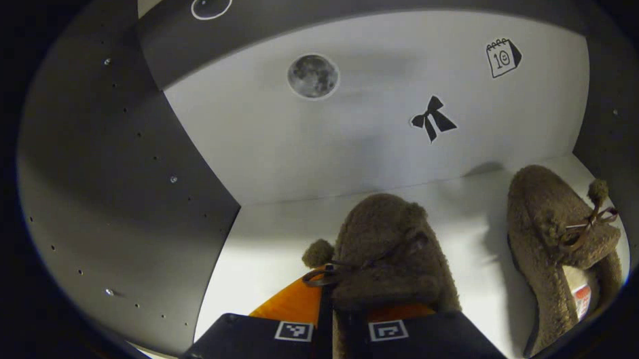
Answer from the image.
the spot at pixel (x=410, y=201) camera depth:
8.8 in
farther object (the spot at pixel (x=337, y=298) | the spot at pixel (x=460, y=222)):
The spot at pixel (x=460, y=222)
3D dist the spot at pixel (x=460, y=222) to the spot at pixel (x=337, y=298):
6.2 in
Distance (the spot at pixel (x=493, y=125), the spot at pixel (x=379, y=142)):
4.9 in
depth of the spot at pixel (x=379, y=142):
7.6 in
the spot at pixel (x=240, y=277) observed depth:
8.1 in
